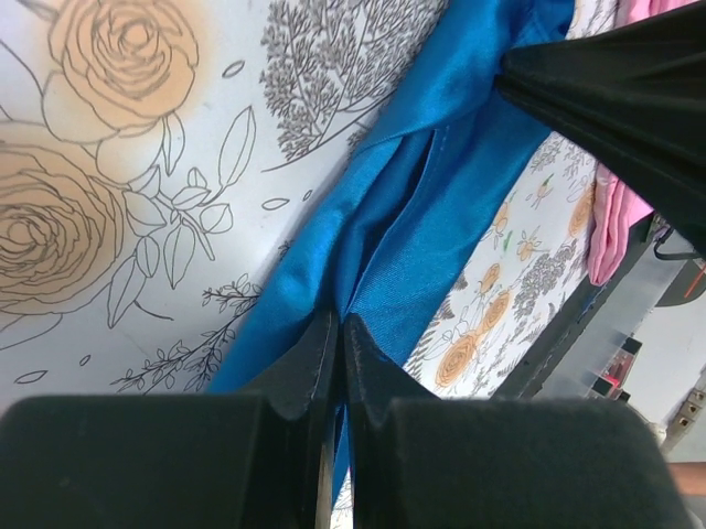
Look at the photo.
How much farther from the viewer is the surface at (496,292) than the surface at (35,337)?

17.1 centimetres.

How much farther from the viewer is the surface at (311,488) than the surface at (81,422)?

2.8 centimetres.

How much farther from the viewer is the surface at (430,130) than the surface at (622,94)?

2.2 centimetres.

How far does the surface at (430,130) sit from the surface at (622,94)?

5.5 centimetres.

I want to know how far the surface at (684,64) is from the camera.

11.9 centimetres.

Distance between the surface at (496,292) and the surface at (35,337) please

23.6 centimetres.

